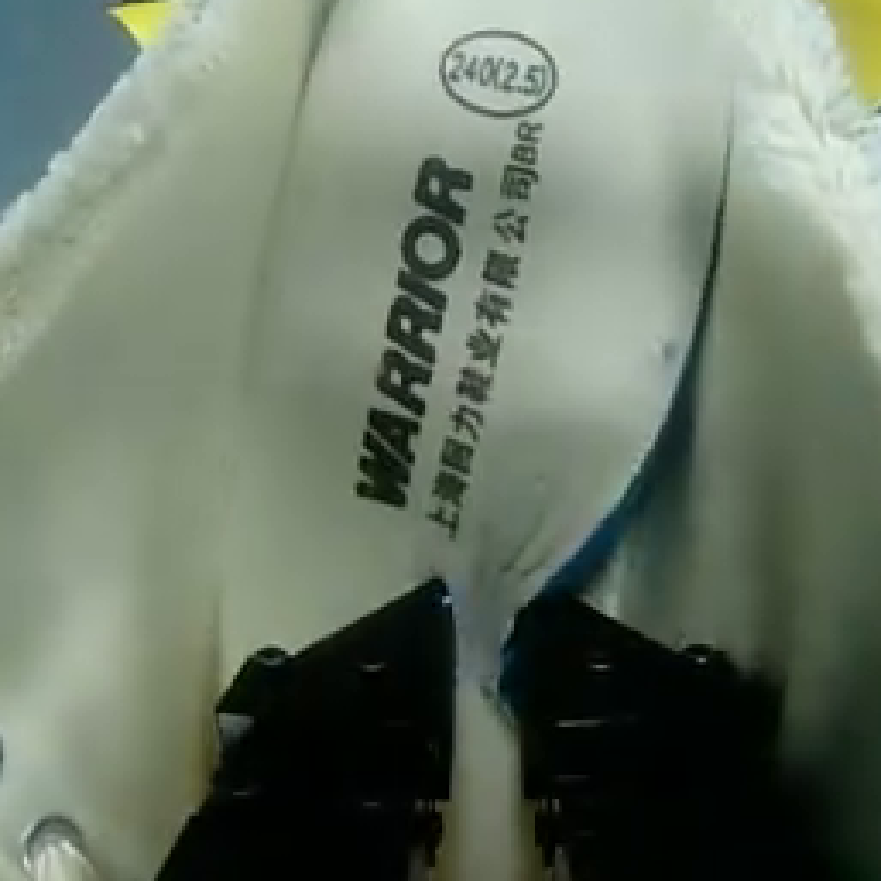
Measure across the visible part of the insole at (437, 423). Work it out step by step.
Real size ≈ 6.1 cm
Opposite edges: (250, 378), (643, 474)
Size in pixels = √((643 - 250)² + (474 - 378)²) = 405 px
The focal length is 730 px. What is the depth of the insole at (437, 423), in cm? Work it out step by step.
Depth = focal length × real size / size in pixels = 730 × 6.1 / 405 = 11.0 cm
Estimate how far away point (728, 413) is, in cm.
9.1
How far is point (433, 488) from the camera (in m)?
0.107
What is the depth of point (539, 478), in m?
0.103
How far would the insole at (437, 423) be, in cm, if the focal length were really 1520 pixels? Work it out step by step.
Depth = focal length × real size / size in pixels = 1520 × 6.1 / 405 = 22.9 cm
